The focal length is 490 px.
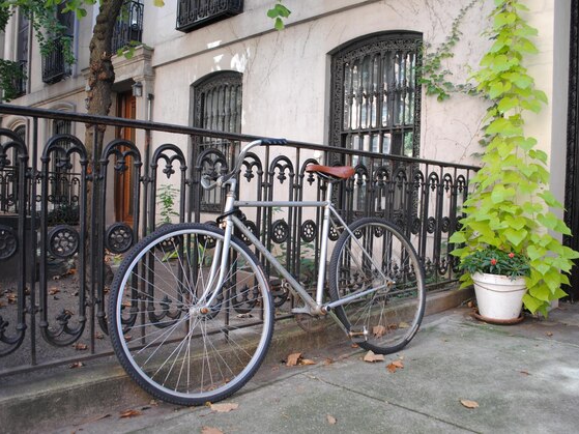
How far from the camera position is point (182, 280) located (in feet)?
8.44

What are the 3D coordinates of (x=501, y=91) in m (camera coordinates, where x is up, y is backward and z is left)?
(1.07, -4.20, -1.82)

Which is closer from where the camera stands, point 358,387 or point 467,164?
point 358,387

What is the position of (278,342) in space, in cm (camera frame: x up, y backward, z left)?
(-77, -301, 7)

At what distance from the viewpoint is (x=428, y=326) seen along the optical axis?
389 cm

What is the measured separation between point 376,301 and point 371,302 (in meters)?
0.14

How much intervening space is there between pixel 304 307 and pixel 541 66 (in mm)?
3201

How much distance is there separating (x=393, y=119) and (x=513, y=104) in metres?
1.94

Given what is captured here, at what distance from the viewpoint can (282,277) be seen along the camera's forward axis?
3.01 meters

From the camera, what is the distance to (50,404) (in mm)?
2075

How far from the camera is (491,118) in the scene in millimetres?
4850

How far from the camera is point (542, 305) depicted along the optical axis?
160 inches

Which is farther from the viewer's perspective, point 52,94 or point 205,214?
point 52,94

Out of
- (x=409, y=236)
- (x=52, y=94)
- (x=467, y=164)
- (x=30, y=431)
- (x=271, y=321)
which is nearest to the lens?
(x=30, y=431)

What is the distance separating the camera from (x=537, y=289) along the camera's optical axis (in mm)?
4018

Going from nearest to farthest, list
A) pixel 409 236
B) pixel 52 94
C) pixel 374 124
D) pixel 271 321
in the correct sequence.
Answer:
pixel 271 321, pixel 409 236, pixel 374 124, pixel 52 94

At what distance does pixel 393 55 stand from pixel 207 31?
3.74 m

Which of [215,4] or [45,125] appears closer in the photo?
[215,4]

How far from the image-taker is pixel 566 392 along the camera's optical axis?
2.63 metres

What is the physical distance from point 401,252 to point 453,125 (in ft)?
7.22

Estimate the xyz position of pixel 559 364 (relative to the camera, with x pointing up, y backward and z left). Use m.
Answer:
(-0.92, -3.07, -1.69)

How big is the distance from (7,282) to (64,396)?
3.58 metres

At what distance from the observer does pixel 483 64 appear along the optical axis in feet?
14.1
